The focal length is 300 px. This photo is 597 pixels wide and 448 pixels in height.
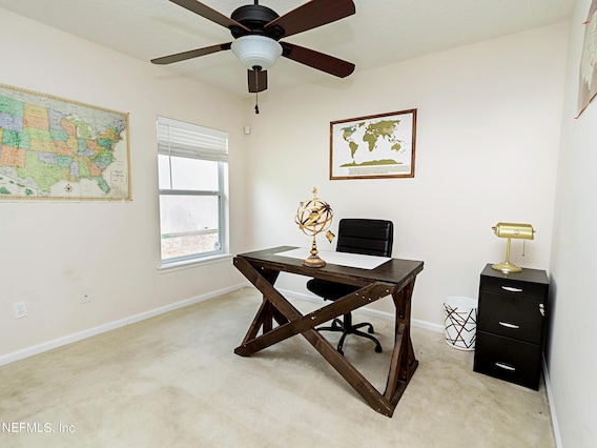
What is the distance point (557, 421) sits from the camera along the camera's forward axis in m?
1.56

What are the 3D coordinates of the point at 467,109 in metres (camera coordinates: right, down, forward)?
(1.46, -0.99, 2.62)

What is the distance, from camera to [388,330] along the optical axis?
283 cm

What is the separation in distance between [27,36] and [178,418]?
2.89 metres

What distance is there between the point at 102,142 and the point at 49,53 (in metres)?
0.73

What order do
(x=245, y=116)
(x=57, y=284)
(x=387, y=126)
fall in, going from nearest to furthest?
(x=57, y=284)
(x=387, y=126)
(x=245, y=116)

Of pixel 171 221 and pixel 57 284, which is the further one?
pixel 171 221

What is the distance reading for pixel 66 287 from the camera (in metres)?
2.53

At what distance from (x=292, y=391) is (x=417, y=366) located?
37.8 inches

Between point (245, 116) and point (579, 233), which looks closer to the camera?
point (579, 233)

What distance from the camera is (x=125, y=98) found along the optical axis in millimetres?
2826

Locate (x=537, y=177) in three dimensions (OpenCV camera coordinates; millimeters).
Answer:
(1873, -366, 2367)

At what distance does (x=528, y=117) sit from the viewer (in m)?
2.38

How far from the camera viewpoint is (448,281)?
2.78 m

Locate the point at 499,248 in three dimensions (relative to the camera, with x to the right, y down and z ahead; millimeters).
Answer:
(1697, 208, 2545)

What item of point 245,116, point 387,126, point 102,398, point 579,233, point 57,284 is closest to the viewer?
point 579,233

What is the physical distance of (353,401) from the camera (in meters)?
1.83

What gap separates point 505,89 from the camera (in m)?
2.45

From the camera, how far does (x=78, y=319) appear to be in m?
2.60

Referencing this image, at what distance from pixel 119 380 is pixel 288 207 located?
2410 millimetres

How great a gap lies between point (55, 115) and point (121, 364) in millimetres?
2028

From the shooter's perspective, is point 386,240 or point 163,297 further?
point 163,297

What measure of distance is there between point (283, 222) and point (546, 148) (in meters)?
2.64
